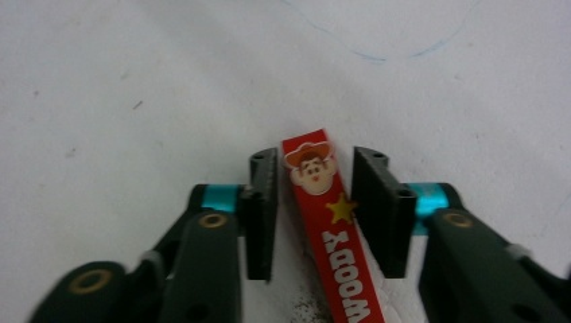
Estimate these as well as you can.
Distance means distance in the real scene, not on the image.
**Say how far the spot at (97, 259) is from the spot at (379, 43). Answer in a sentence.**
The segment joining the spot at (97, 259) and the spot at (379, 43) has a length of 5.5 inches.

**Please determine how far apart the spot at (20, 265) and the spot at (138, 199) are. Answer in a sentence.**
The spot at (20, 265) and the spot at (138, 199) are 1.9 inches apart.

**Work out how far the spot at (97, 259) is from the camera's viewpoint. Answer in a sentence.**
The scene depth at the spot at (97, 259) is 4.3 inches.

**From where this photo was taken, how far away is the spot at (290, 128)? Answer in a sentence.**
The spot at (290, 128) has a depth from the camera of 4.6 inches.

